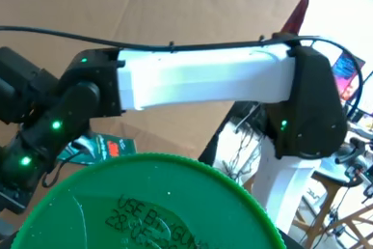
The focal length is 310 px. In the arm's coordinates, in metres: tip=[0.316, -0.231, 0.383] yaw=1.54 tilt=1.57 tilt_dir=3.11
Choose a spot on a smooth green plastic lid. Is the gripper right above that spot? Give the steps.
Smooth green plastic lid: at (144, 241)
Spot straight below the gripper: (142, 246)
Error right in the picture ≈ -0.004 m
Error up in the picture ≈ -0.015 m
Picture right, in the arm's axes = (cos(yaw), sin(yaw)) = (cos(1.54), sin(1.54)) = (0.031, 1.000)
Picture up, in the arm's axes = (-sin(yaw), cos(yaw)) = (-1.000, 0.031)
Move = error right × picture right + error up × picture up = -0.004 × (0.031, 1.000) + (-0.015) × (-1.000, 0.031) = (0.015, -0.004) m
New position = tip + move = (0.316, -0.231) + (0.015, -0.004) = (0.331, -0.235) m
Length of the move = √(0.015² + (-0.004)²) = 0.016 m
Lined up (within 0.02 m)? 0.016 < 0.02, so yes
